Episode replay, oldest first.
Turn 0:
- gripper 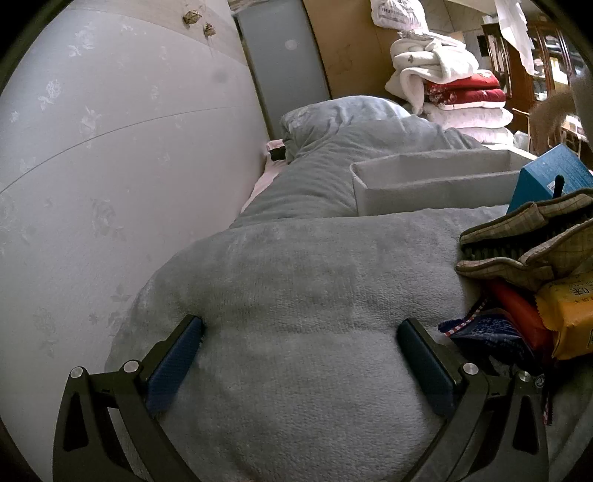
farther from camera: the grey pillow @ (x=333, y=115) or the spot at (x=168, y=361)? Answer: The grey pillow @ (x=333, y=115)
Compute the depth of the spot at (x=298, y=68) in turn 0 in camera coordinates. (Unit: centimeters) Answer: 107.9 cm
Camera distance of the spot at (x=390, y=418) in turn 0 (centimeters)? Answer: 6.3 cm
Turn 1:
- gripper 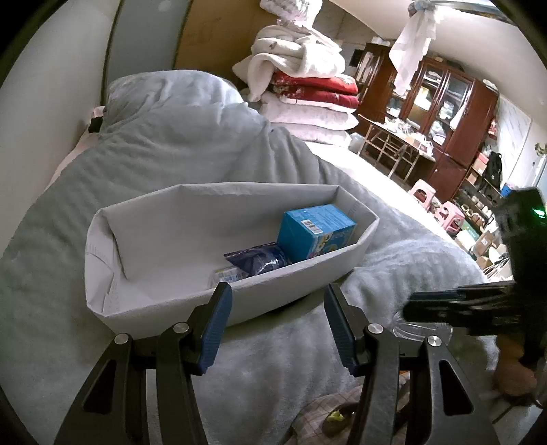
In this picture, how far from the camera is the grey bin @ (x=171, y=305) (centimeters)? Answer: 10.7 cm
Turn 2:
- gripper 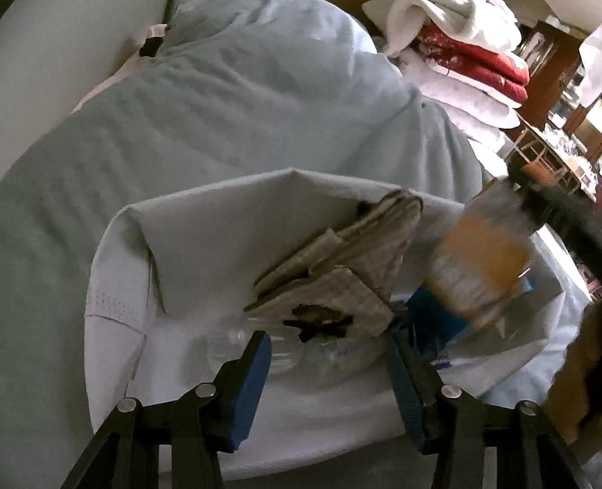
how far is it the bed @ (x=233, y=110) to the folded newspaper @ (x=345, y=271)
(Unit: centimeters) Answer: 20.1 cm
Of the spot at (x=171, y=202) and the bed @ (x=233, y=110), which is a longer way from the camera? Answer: The bed @ (x=233, y=110)
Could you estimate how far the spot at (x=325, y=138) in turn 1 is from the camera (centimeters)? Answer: 108.2 cm
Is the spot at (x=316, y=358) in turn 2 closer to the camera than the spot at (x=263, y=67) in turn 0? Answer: Yes
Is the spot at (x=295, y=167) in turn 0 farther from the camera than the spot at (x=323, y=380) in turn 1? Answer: Yes
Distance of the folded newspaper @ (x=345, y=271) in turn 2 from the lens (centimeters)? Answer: 15.6 cm
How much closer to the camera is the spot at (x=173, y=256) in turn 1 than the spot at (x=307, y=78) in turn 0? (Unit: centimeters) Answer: 88.0 cm
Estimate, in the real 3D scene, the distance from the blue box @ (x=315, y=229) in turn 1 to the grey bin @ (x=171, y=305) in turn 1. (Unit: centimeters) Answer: 19.6 cm
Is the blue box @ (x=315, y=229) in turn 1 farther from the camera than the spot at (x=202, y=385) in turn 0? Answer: Yes
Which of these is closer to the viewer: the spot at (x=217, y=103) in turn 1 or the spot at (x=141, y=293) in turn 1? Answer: The spot at (x=141, y=293) in turn 1
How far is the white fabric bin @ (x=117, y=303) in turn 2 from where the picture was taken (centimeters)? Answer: 9.1 cm
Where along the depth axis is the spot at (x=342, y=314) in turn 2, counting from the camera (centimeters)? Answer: 16.3 cm
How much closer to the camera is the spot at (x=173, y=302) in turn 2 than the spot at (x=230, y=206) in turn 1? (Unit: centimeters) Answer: 10.0 cm
